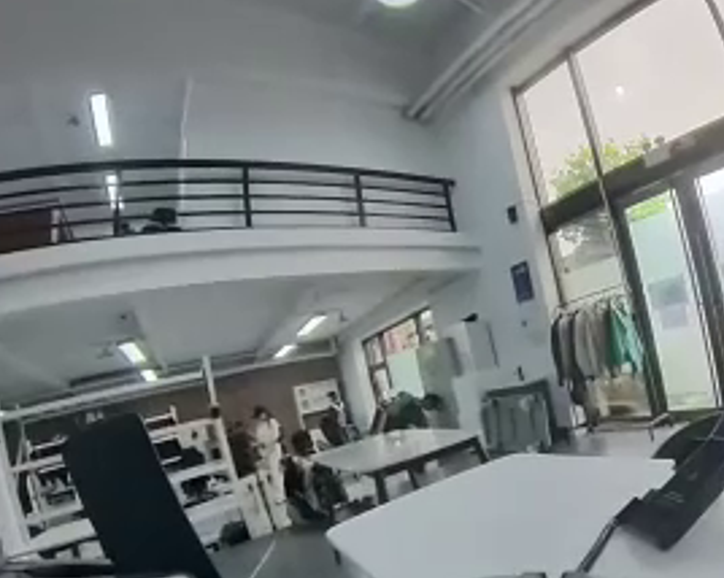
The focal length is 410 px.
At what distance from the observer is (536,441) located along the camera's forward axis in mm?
3644

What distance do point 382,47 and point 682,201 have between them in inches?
179.05

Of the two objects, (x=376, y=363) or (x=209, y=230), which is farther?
(x=376, y=363)

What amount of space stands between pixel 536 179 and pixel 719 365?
3010 millimetres

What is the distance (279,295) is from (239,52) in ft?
9.66

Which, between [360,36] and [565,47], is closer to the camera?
[565,47]

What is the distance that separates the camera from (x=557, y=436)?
377.8cm

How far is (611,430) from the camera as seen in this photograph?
348.0cm

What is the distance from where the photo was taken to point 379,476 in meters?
1.60

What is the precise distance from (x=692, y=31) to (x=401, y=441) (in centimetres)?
436.2

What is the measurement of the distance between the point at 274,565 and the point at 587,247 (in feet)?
13.57

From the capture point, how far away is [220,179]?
181.07 inches

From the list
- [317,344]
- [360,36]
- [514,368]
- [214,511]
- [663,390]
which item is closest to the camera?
[663,390]

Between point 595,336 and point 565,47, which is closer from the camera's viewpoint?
point 595,336

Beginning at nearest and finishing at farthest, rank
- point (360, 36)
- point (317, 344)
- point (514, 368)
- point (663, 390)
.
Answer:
point (663, 390) → point (514, 368) → point (360, 36) → point (317, 344)

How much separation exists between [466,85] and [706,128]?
317.2 centimetres

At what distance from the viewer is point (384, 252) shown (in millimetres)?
4798

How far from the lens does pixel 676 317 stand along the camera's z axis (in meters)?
2.95

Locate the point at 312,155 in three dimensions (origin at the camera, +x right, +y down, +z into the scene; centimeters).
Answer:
(-62.4, -153.9, 511.4)

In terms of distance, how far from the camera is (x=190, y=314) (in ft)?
18.00

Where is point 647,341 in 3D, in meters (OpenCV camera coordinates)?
(2.626, 0.424, 3.189)

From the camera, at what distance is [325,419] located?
231.82 inches

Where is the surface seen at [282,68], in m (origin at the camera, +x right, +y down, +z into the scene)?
(-1.098, -2.620, 5.171)
